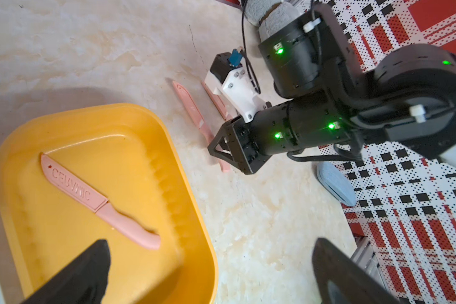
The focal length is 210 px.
Operator: Teleop check — nudging the hand 6 centimetres forward, would it still be short of the salmon-pink fruit knife located at x=59, y=176? Write 1 for yes and 0 for no.
Robot: 1
Operator: Do we move right or left to line up with the salmon-pink fruit knife located at x=59, y=176?
Robot: left
